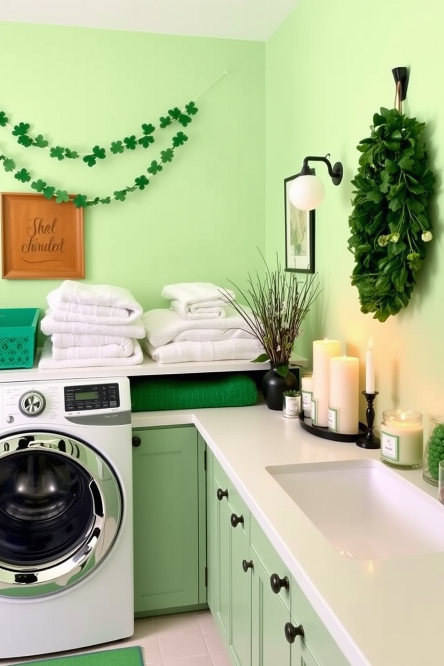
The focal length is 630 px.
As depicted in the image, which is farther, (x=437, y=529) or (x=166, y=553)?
(x=166, y=553)

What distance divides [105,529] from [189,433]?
0.48 metres

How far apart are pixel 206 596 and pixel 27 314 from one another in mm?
1457

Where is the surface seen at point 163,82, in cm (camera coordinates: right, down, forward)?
(-28, -120, 304)

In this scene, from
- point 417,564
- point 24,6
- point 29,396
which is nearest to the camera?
point 417,564

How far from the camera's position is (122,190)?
301 cm

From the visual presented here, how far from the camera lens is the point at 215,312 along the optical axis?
8.64ft

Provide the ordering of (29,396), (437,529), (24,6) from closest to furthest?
1. (437,529)
2. (29,396)
3. (24,6)

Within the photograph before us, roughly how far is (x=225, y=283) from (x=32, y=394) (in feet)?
4.23

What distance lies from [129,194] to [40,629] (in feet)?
6.28

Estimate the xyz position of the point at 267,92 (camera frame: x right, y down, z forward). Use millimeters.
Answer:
(226, -1195, 3146)

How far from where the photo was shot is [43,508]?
7.75 ft

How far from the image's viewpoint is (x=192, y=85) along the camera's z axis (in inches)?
121

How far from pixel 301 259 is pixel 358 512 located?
1.22 metres

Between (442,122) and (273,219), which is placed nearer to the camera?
(442,122)

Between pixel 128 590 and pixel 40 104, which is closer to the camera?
pixel 128 590

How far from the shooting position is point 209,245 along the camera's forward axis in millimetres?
3170

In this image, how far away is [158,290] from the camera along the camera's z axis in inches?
123

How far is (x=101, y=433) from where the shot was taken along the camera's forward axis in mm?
2281

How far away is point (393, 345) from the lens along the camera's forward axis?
2.03 metres

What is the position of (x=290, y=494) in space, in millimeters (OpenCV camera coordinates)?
(202, 478, 1867)

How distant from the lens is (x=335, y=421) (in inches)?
82.9

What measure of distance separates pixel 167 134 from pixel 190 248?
56cm
